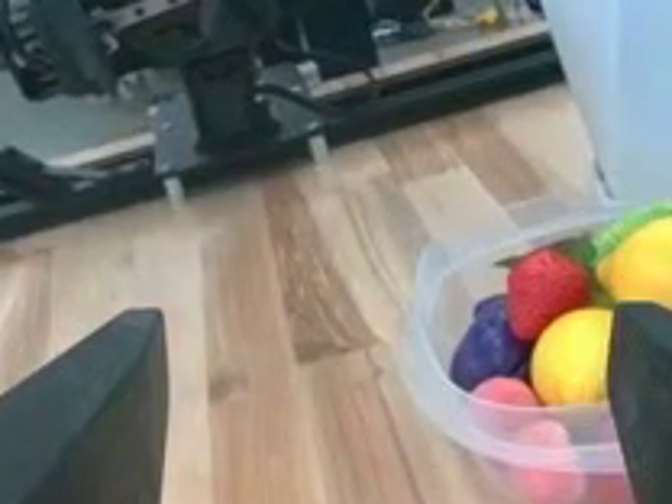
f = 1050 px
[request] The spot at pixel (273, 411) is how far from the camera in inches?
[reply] The depth is 18.5 inches.
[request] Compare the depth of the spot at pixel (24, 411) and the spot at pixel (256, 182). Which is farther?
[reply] The spot at pixel (256, 182) is the farther one.
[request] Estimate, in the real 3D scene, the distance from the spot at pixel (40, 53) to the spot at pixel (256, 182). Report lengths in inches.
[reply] About 8.3 inches, straight-line.
